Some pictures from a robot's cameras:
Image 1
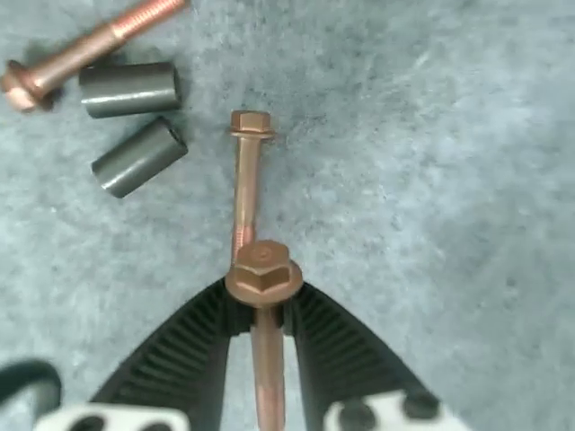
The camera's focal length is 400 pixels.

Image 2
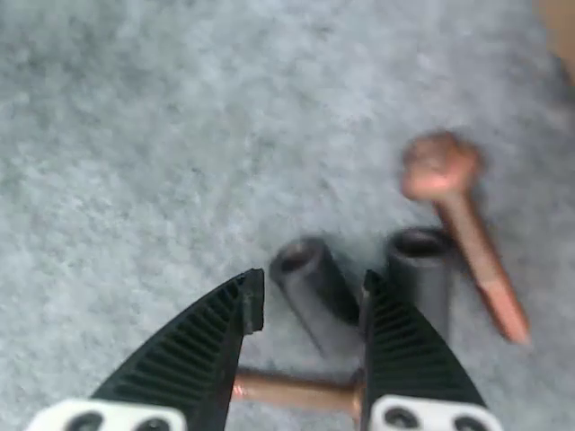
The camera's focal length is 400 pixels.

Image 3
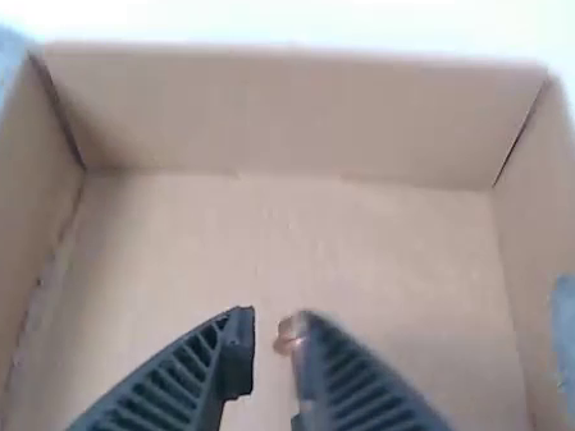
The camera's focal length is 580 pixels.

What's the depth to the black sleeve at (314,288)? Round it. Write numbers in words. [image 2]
Eleven centimetres
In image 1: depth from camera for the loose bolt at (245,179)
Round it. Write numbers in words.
Seventeen centimetres
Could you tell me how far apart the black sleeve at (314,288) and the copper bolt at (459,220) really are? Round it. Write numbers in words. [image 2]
Four centimetres
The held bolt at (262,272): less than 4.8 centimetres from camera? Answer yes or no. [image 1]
No
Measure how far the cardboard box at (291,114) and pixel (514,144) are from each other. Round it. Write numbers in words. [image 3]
Nine centimetres
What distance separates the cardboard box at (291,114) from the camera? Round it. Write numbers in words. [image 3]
Twenty-three centimetres
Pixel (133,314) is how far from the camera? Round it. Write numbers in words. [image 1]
Nineteen centimetres
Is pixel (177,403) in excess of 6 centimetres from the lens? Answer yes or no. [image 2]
Yes
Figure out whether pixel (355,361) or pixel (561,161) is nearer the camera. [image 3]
Pixel (355,361)
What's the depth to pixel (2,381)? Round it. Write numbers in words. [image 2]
Fifteen centimetres
